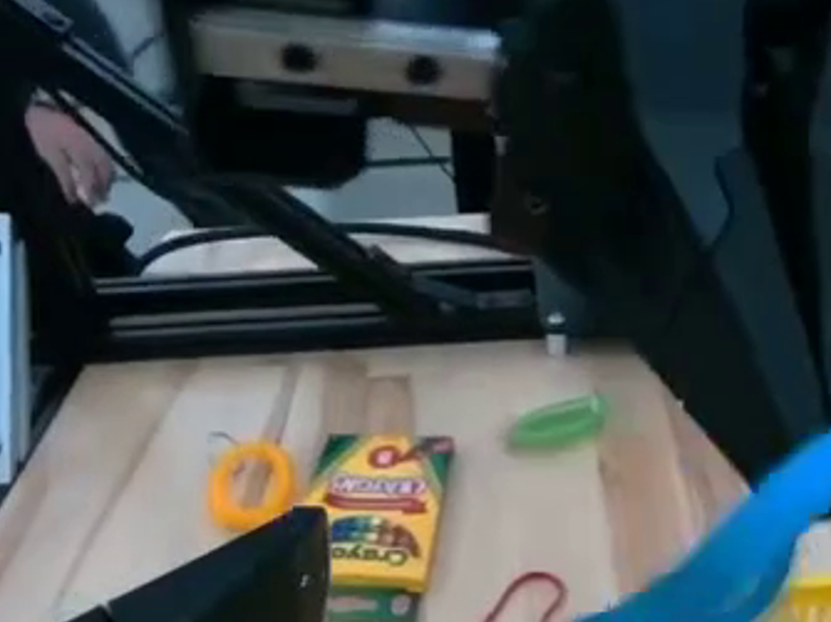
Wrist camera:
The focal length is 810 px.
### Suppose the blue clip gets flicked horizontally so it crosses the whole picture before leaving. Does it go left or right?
left

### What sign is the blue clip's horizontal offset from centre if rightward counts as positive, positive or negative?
positive

